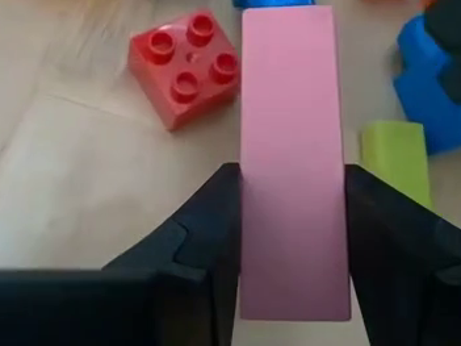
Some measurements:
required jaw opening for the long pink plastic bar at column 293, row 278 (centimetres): 2.3
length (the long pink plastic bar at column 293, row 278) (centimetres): 7.3
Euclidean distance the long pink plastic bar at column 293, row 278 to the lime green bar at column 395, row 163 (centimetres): 8.8
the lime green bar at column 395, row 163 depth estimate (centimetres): 16.5
